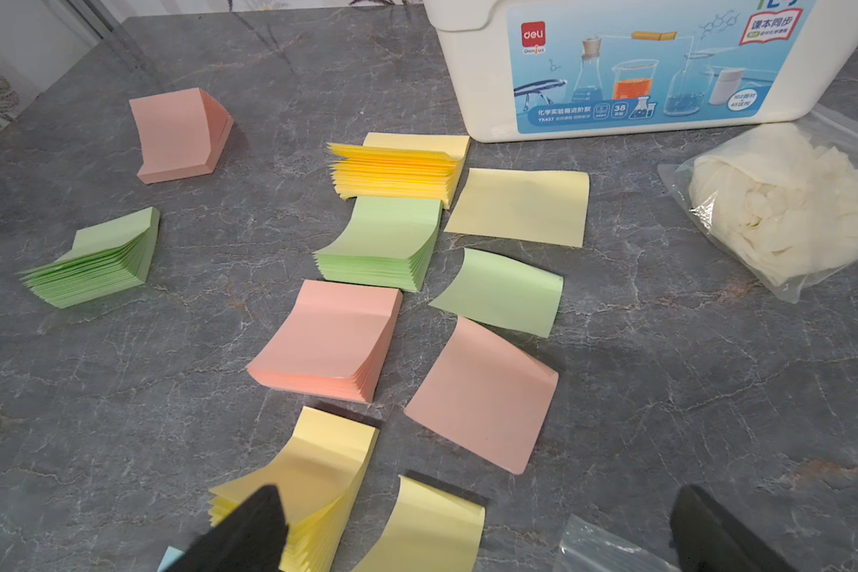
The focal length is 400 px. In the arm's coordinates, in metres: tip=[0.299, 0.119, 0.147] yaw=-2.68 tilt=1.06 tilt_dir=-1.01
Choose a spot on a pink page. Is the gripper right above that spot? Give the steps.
Pink page: at (484, 397)
Going straight down, the gripper lands at: (526, 541)
Offset right in the image ≈ -0.020 m
Offset up in the image ≈ 0.070 m
Image right, in the arm's axes = (cos(yaw), sin(yaw)) = (cos(-2.68), sin(-2.68)) = (-0.895, -0.445)
Image up, in the arm's axes = (-sin(yaw), cos(yaw)) = (0.445, -0.895)
Move = offset right · image right + offset up · image up = -0.020 · (-0.895, -0.445) + 0.070 · (0.445, -0.895) = (0.049, -0.054) m
Target = tip + move = (0.299, 0.119) + (0.049, -0.054) = (0.348, 0.065) m
Distance to move = √(0.049² + (-0.054)²) = 0.073 m
Lined up (within 0.02 m)? 0.073 ≥ 0.02, so no
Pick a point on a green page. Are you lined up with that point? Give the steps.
Green page: at (499, 292)
Going straight down, the gripper lands at: (526, 541)
Offset right in the image ≈ -0.008 m
Offset up in the image ≈ 0.140 m
Image right, in the arm's axes = (cos(yaw), sin(yaw)) = (cos(-2.68), sin(-2.68)) = (-0.895, -0.445)
Image up, in the arm's axes = (-sin(yaw), cos(yaw)) = (0.445, -0.895)
Move = offset right · image right + offset up · image up = -0.008 · (-0.895, -0.445) + 0.140 · (0.445, -0.895) = (0.069, -0.122) m
Target = tip + move = (0.299, 0.119) + (0.069, -0.122) = (0.368, -0.003) m
Distance to move = √(0.069² + (-0.122)²) = 0.140 m
Lined up (within 0.02 m)? 0.140 ≥ 0.02, so no
